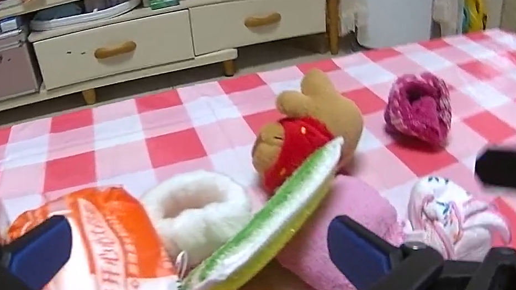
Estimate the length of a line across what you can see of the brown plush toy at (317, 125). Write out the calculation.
True size ≈ 9.6 cm
Edges: (257, 171), (351, 101)
Size in pixels = √((351 − 257)² + (171 − 101)²) = 117 px
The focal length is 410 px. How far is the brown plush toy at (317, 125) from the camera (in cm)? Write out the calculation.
Depth = focal length × true size ÷ size in pixels = 410 × 9.6 ÷ 117 = 33.6 cm
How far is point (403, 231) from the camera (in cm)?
25.6
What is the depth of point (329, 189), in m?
0.271
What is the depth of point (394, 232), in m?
0.258
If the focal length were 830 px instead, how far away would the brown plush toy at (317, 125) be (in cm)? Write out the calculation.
Depth = focal length × true size ÷ size in pixels = 830 × 9.6 ÷ 117 = 68.1 cm
